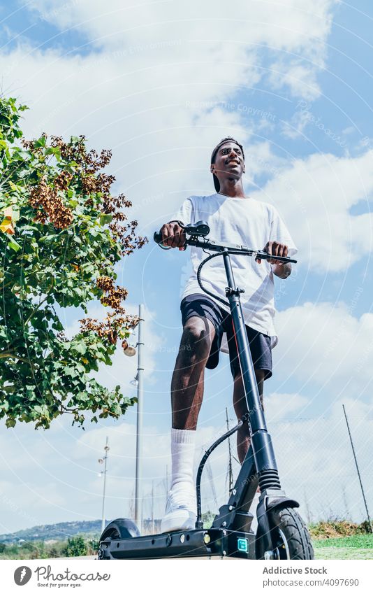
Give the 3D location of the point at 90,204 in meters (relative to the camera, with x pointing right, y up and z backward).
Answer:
(-1.01, 0.97, -5.13)

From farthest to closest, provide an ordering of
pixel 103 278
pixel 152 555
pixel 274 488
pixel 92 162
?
pixel 92 162 → pixel 103 278 → pixel 152 555 → pixel 274 488

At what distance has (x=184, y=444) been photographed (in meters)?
2.21

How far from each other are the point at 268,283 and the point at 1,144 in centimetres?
332

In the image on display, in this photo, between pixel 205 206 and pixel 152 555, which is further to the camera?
pixel 205 206

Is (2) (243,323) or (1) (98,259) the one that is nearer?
(2) (243,323)

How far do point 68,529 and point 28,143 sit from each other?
4025mm

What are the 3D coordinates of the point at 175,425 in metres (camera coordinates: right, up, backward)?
(-0.05, -0.59, -2.25)

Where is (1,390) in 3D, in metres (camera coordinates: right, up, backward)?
(-1.70, -0.85, -4.48)

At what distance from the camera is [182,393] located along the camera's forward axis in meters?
2.23

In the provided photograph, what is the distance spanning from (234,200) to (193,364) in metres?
1.14

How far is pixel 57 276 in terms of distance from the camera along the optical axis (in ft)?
14.7

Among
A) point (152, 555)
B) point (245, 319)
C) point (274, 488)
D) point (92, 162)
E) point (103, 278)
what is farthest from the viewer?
point (92, 162)

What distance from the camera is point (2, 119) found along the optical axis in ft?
17.7

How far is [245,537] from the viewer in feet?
6.03

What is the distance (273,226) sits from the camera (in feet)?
9.67

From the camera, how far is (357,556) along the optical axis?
262 centimetres

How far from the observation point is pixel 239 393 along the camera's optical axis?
2.46m

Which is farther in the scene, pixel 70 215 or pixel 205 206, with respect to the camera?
pixel 70 215

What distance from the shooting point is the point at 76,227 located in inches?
174

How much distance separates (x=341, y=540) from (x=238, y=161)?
2.47 meters

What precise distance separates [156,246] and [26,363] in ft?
6.31

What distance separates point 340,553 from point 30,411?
275cm
